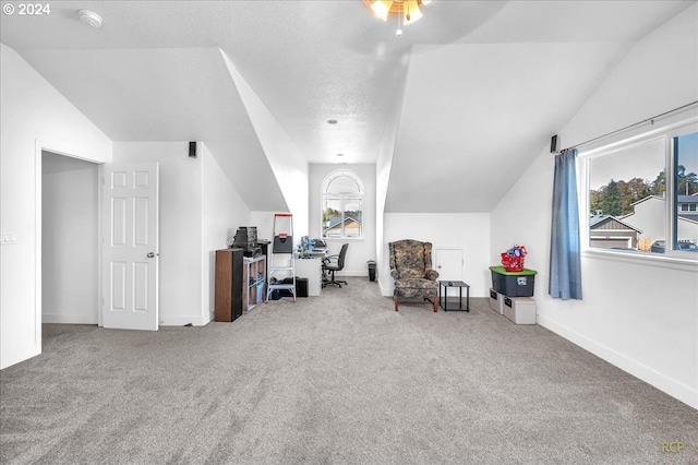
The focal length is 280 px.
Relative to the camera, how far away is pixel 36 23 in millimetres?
2371

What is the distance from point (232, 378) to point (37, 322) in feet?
7.42

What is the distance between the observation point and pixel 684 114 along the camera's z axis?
7.14ft

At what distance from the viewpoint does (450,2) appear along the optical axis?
6.88ft

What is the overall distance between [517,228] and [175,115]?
16.3ft

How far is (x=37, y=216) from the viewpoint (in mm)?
2951

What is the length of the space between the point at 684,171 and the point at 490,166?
1959 mm

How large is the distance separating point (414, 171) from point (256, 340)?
3118 mm

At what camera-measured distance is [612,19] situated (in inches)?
89.2

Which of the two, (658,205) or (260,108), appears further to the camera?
(260,108)

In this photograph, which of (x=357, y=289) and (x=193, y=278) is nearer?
(x=193, y=278)

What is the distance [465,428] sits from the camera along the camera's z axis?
1.87 meters

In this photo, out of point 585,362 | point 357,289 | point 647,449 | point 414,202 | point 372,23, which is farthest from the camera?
point 357,289

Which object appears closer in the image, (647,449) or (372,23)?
(647,449)

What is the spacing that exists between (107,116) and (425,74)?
3767mm

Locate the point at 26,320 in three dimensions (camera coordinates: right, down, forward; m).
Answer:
(-3.21, 0.88, 2.83)

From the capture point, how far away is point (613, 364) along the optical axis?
8.96 feet

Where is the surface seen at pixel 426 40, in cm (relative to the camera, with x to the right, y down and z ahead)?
(70, -172, 256)

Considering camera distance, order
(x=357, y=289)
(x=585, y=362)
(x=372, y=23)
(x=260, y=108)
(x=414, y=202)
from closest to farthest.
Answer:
(x=372, y=23)
(x=585, y=362)
(x=260, y=108)
(x=414, y=202)
(x=357, y=289)

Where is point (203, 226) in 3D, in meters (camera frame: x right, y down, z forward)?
(-1.97, -0.08, 3.85)

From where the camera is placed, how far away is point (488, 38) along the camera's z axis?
2.53 meters

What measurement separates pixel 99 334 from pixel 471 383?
13.8 ft

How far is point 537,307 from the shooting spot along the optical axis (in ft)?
12.7
